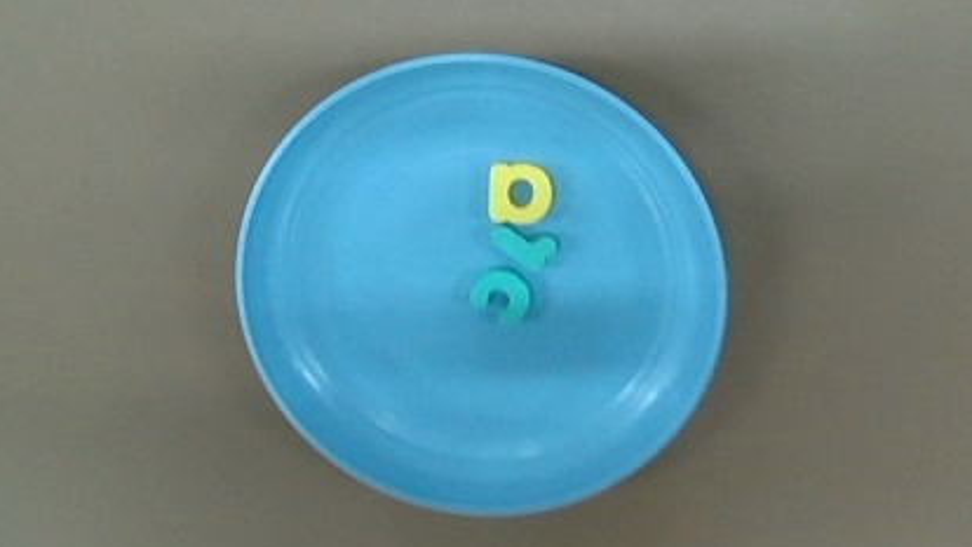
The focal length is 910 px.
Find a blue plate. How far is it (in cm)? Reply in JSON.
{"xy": [383, 287], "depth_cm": 38.6}
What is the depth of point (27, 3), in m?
0.359
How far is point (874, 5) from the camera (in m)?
0.340
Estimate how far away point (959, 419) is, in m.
0.399
